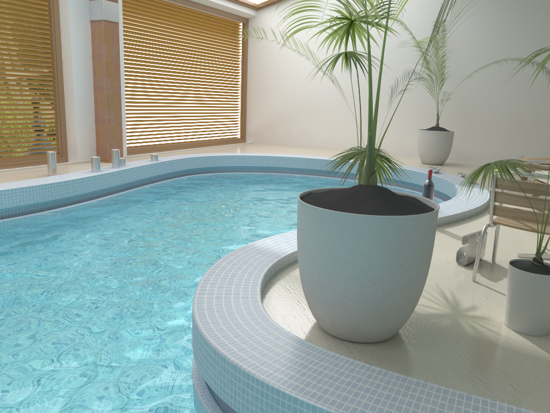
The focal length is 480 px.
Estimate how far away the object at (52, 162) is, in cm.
633.4
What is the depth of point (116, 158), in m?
6.662
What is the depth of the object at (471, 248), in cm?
343.6
